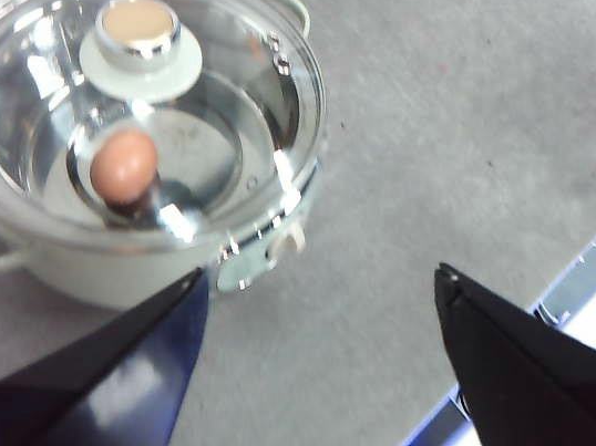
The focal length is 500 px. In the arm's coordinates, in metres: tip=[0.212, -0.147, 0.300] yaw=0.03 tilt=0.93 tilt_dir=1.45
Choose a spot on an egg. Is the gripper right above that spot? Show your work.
Egg: pixel (122, 169)
Where the gripper would land: (250, 418)
Error right in the picture ~ -0.104 m
Error up in the picture ~ 0.143 m
Picture right, in the arm's axes = (cos(yaw), sin(yaw)) = (cos(0.03), sin(0.03)) = (1.000, 0.030)
Picture up, in the arm's axes = (-sin(yaw), cos(yaw)) = (-0.030, 1.000)
Move = error right * picture right + error up * picture up = -0.104 * (1.000, 0.030) + 0.143 * (-0.030, 1.000) = (-0.108, 0.140) m
New position = tip + move = (0.212, -0.147) + (-0.108, 0.140) = (0.104, -0.007) m
Distance to move = sqrt((-0.108)**2 + 0.140**2) = 0.177 m
Lined up (within 0.02 m)? 0.177 >= 0.02, so no
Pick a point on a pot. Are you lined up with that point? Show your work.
Pot: pixel (95, 48)
Where the gripper would land: (250, 418)
Error right in the picture ~ -0.115 m
Error up in the picture ~ 0.177 m
Picture right, in the arm's axes = (cos(yaw), sin(yaw)) = (cos(0.03), sin(0.03)) = (1.000, 0.030)
Picture up, in the arm's axes = (-sin(yaw), cos(yaw)) = (-0.030, 1.000)
Move = error right * picture right + error up * picture up = -0.115 * (1.000, 0.030) + 0.177 * (-0.030, 1.000) = (-0.120, 0.174) m
New position = tip + move = (0.212, -0.147) + (-0.120, 0.174) = (0.092, 0.027) m
Distance to move = sqrt((-0.120)**2 + 0.174**2) = 0.211 m
Lined up (within 0.02 m)? 0.211 >= 0.02, so no
